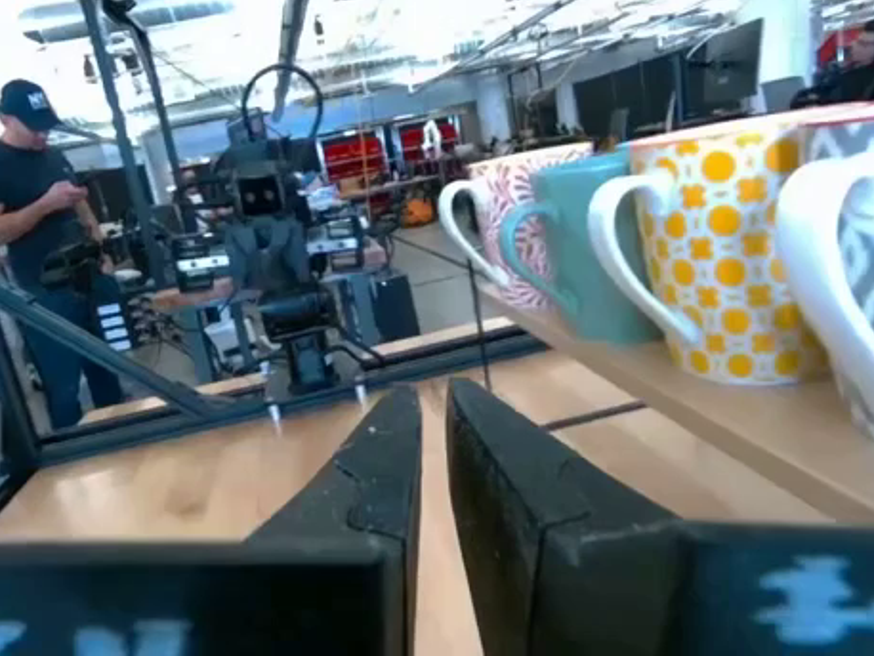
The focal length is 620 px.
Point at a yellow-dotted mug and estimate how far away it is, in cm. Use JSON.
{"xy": [712, 170], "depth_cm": 23.3}
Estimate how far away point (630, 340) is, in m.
0.331
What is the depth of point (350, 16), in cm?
440.8
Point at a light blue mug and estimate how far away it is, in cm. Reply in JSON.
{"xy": [602, 315], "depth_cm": 33.6}
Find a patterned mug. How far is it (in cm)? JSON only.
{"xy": [873, 237], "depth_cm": 16.5}
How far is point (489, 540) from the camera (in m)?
0.075
